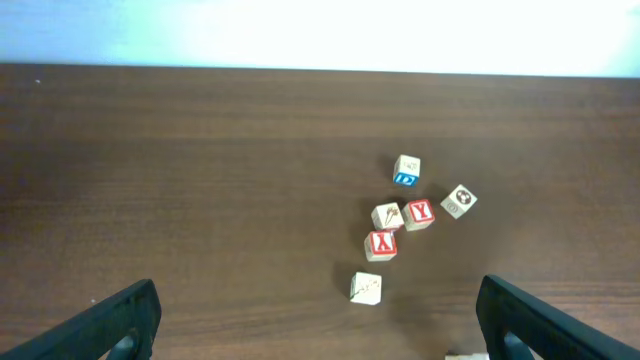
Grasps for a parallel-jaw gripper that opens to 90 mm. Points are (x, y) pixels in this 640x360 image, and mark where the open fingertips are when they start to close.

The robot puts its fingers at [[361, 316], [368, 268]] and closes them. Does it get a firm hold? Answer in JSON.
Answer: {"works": true}

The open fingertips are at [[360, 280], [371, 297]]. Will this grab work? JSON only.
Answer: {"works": false, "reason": "too_narrow"}

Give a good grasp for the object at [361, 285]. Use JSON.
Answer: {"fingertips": [[341, 288], [384, 294]]}

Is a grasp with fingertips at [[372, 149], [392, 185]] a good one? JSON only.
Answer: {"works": false, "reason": "slips"}

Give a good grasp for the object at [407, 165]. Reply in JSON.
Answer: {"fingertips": [[393, 157], [417, 193]]}

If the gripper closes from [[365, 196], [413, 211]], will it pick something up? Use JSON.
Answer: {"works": false, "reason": "slips"}

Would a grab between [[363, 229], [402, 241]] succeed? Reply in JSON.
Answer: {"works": true}

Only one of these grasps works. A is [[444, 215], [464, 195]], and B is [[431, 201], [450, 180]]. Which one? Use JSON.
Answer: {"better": "A", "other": "slips"}

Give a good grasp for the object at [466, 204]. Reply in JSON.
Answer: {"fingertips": [[438, 194], [469, 218]]}

